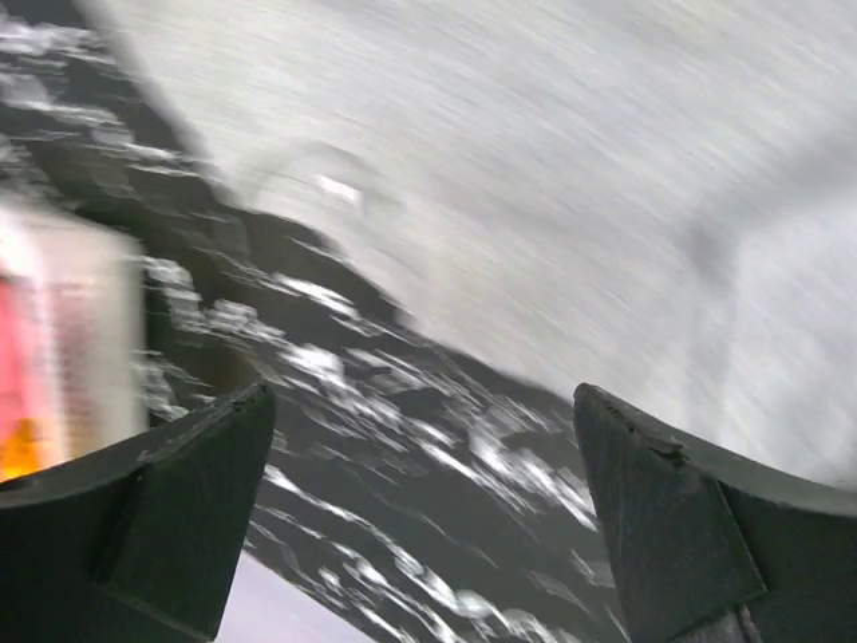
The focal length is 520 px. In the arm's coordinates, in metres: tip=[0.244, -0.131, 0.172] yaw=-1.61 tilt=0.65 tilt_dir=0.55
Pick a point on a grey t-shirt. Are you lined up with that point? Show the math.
Grey t-shirt: at (596, 190)
Going straight down, the gripper lands at: (541, 272)
Gap right in the image ≈ 0.024 m
Gap up in the image ≈ 0.046 m
Image right, in the arm's axes = (cos(yaw), sin(yaw)) = (cos(-1.61), sin(-1.61)) = (-0.039, -0.999)
Image up, in the arm's axes = (-sin(yaw), cos(yaw)) = (0.999, -0.039)
Move = gap right · image right + gap up · image up = 0.024 · (-0.039, -0.999) + 0.046 · (0.999, -0.039) = (0.045, -0.026) m
Goal = tip + move = (0.244, -0.131) + (0.045, -0.026) = (0.289, -0.157) m
Length of the move = √(0.045² + (-0.026)²) = 0.052 m
Lined up (within 0.02 m)? 0.052 ≥ 0.02, so no
